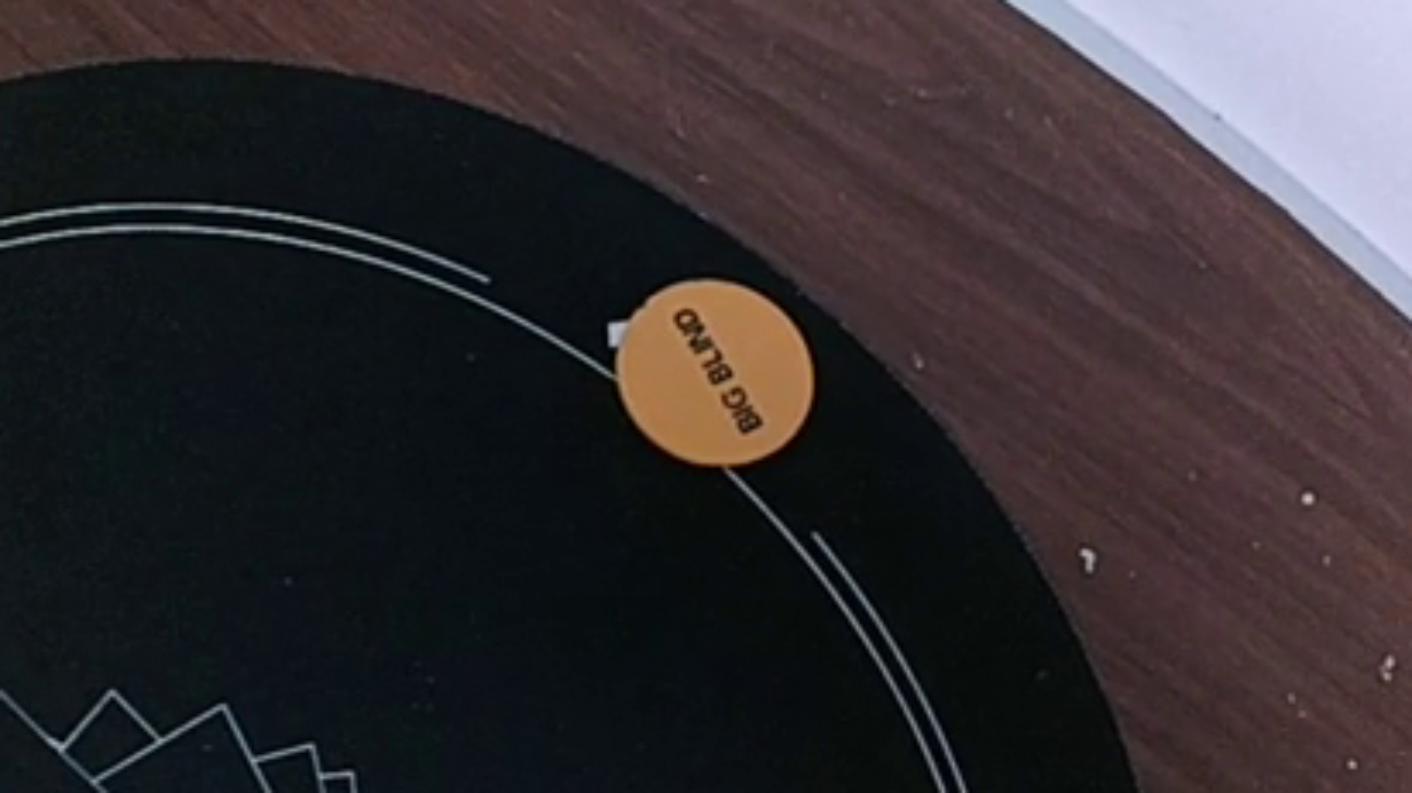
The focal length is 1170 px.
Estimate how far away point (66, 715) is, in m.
0.207
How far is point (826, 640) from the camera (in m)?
0.272
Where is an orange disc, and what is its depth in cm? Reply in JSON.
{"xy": [709, 365], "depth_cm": 28.0}
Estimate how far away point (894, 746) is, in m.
0.270
